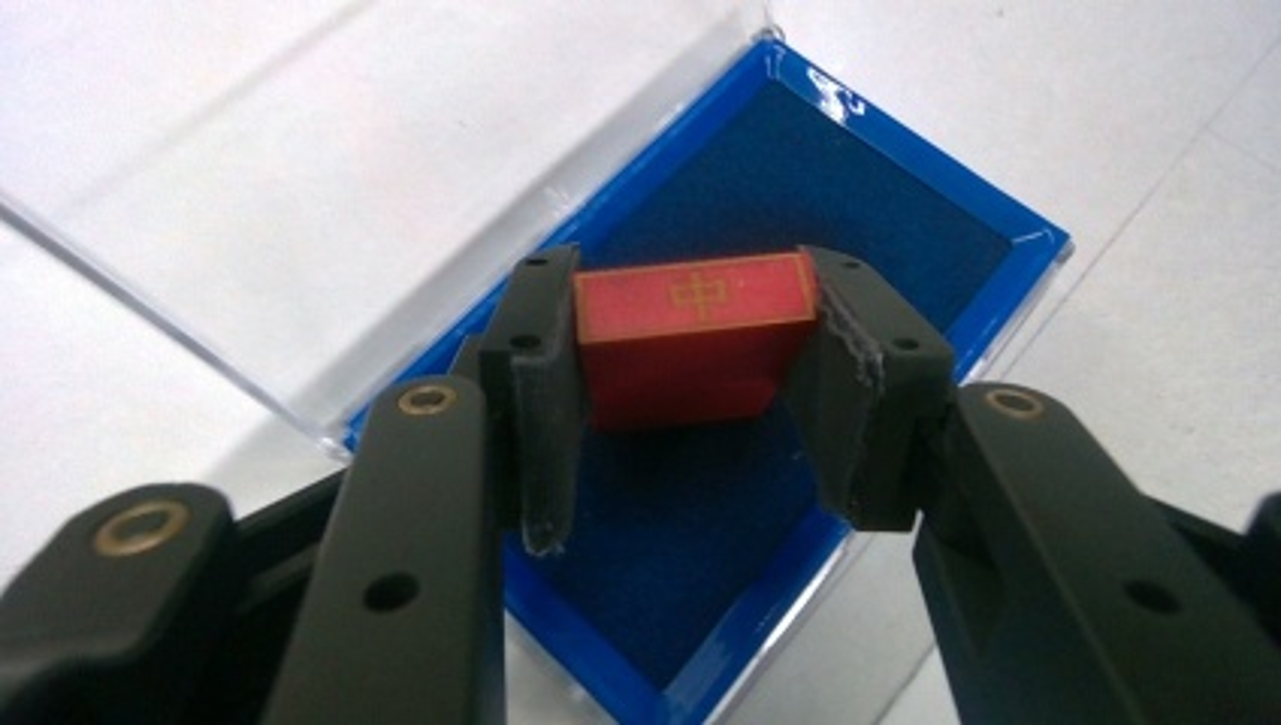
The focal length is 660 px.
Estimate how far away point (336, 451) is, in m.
0.135
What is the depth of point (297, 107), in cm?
16.6
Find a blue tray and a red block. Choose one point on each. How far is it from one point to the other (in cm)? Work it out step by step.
Blue tray: pixel (784, 167), depth ≈ 14.6 cm
Red block: pixel (696, 327), depth ≈ 8.1 cm
Gap in the image plane ≈ 4.6 cm
Depth gap = 14.6 - 8.1 = 6.5 cm
Straight-line distance = sqrt(gap in the image plane^2 + depth gap^2) = sqrt(4.6^2 + 6.5^2) = 8.0 cm
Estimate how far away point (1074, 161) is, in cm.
16.4
